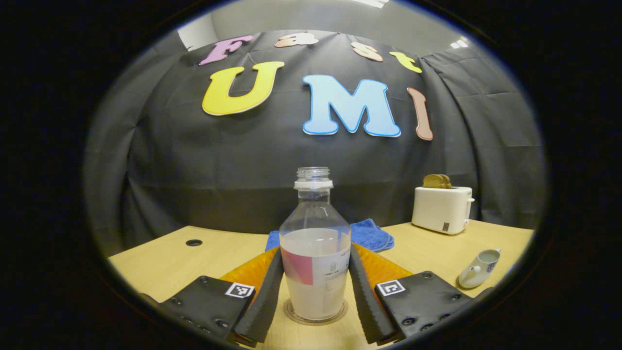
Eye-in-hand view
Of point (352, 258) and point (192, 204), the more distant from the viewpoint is point (192, 204).
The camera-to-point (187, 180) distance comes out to 44.2cm.
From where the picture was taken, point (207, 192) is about 45.5cm away.
